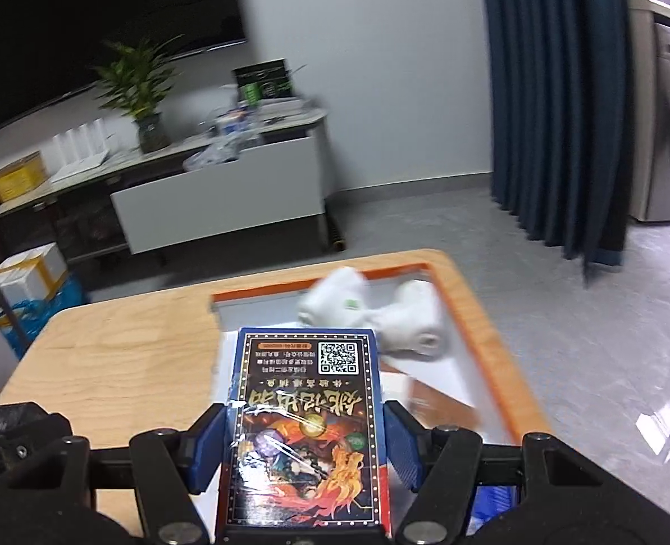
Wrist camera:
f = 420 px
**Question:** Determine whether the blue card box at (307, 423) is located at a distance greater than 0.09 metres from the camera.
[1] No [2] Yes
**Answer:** [2]

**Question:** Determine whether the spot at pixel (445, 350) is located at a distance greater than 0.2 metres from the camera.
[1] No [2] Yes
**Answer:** [2]

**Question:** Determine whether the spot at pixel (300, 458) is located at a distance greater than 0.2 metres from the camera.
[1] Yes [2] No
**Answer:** [2]

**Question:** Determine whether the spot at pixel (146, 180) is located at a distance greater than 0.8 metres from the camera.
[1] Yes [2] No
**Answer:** [1]

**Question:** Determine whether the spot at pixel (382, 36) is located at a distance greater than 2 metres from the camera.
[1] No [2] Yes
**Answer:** [1]

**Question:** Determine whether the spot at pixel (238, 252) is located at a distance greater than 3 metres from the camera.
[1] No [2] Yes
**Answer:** [1]

